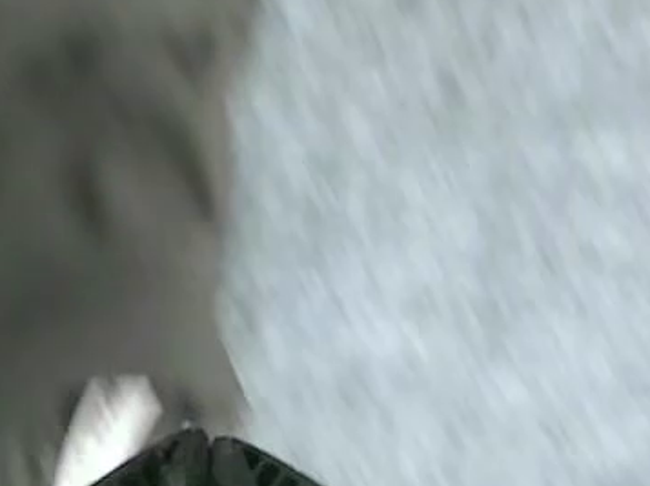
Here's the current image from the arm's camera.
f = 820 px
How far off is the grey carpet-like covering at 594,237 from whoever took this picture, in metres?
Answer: 0.17
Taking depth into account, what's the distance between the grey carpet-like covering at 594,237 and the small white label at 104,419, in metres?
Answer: 0.10
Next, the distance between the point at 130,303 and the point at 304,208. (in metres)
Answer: 0.04
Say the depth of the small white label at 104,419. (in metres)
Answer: 0.15
